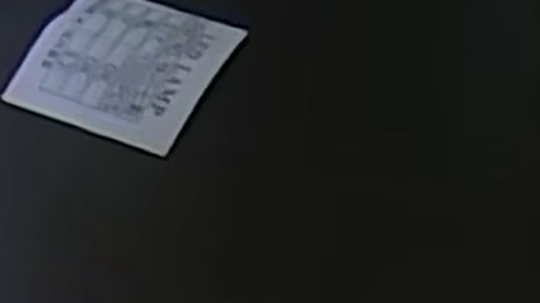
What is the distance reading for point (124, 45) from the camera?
0.283m

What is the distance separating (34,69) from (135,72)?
0.080 feet

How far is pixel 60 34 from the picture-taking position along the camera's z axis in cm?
28.1

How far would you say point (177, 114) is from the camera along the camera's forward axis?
271 millimetres

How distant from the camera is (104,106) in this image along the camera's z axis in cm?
27.0

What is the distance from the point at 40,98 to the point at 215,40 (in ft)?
0.157

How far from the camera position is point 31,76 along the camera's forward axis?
273 millimetres

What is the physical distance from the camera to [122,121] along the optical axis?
268mm

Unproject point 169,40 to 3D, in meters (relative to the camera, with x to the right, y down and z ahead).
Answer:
(-0.025, -0.027, 0.287)

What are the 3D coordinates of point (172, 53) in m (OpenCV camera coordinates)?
(-0.024, -0.024, 0.282)

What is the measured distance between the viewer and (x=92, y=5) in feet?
0.965

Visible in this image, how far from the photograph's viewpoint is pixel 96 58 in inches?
10.91

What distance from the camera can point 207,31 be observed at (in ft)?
0.969

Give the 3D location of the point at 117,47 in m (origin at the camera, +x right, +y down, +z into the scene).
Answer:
(-0.037, -0.026, 0.282)
